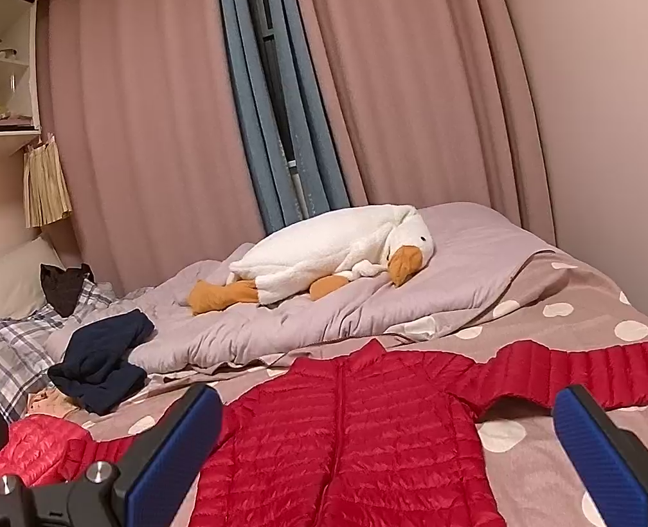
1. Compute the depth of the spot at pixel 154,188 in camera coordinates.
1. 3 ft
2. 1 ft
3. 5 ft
3.
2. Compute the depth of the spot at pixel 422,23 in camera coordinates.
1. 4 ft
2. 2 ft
1.
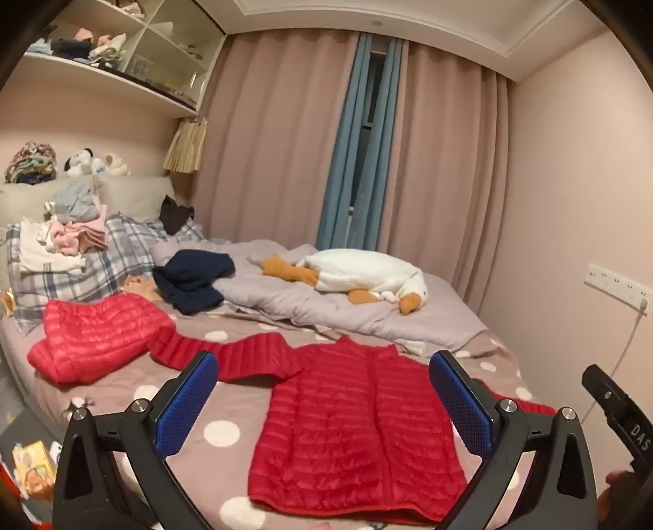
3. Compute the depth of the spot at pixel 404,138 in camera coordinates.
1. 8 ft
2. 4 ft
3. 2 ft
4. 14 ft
2.
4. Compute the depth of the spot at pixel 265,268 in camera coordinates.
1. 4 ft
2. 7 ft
1.
